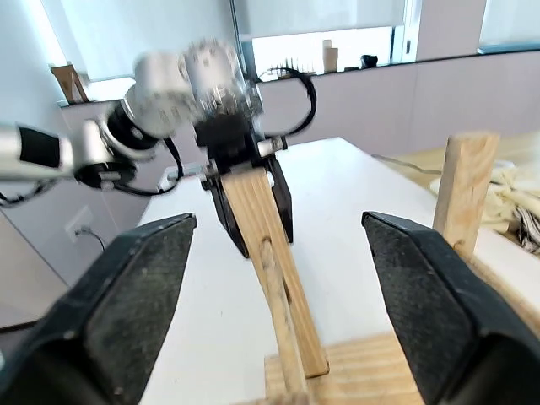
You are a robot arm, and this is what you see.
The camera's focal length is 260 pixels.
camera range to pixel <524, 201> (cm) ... 43.0
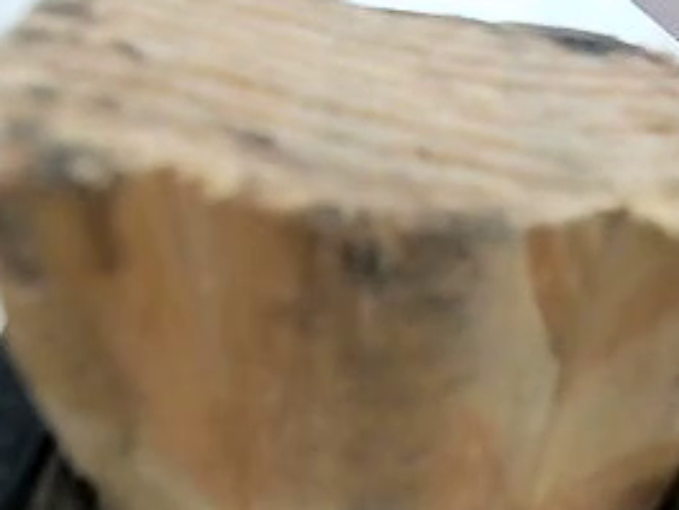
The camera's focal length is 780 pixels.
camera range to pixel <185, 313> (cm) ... 5.7
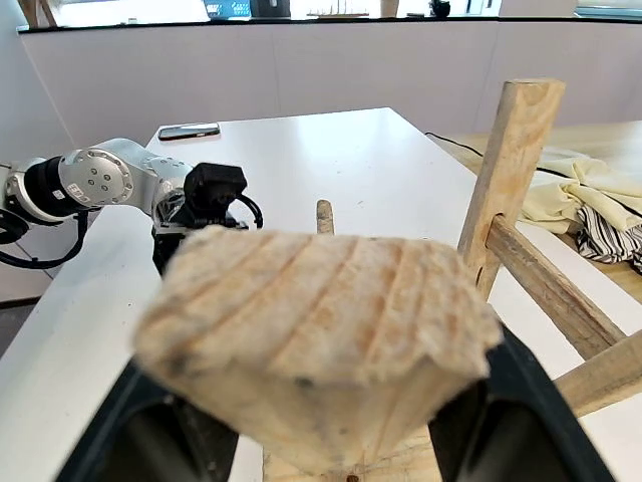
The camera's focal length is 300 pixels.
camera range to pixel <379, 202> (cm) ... 52.0
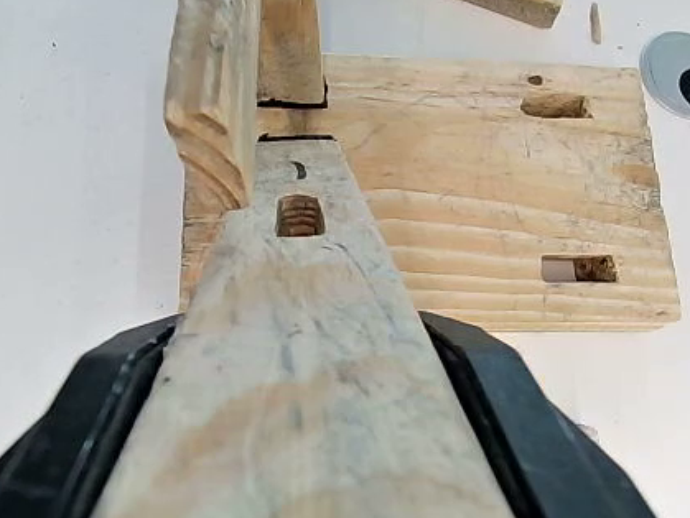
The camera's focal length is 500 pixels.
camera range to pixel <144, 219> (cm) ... 23.5
